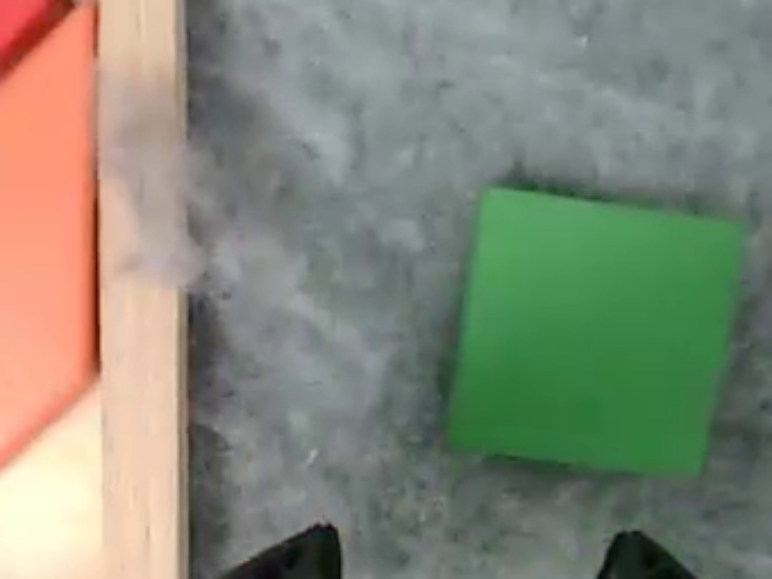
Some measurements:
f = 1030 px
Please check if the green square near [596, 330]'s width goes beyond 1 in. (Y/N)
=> Y
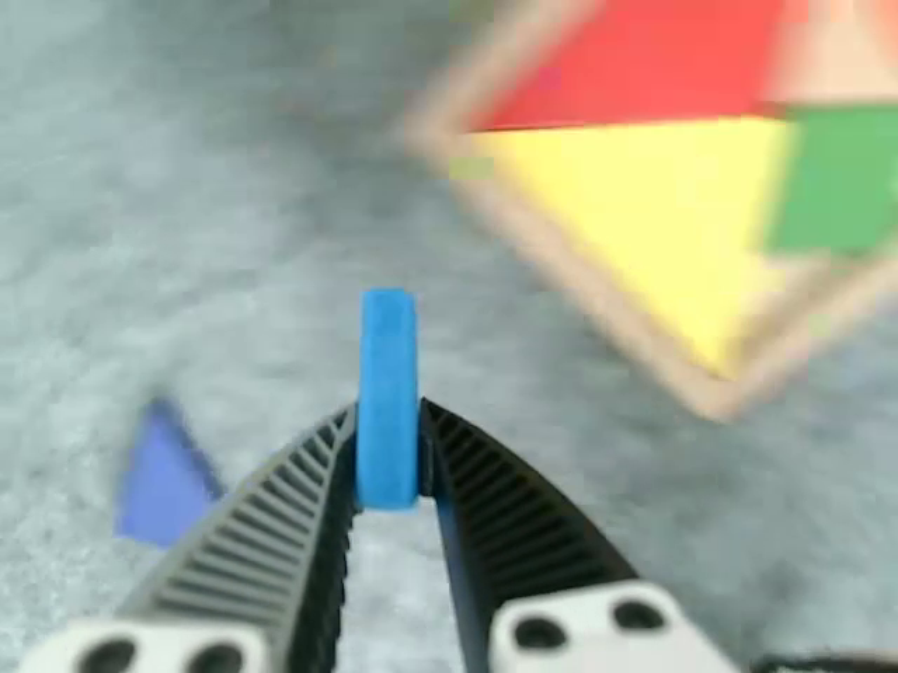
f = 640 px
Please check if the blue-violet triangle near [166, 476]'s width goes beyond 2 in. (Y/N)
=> N
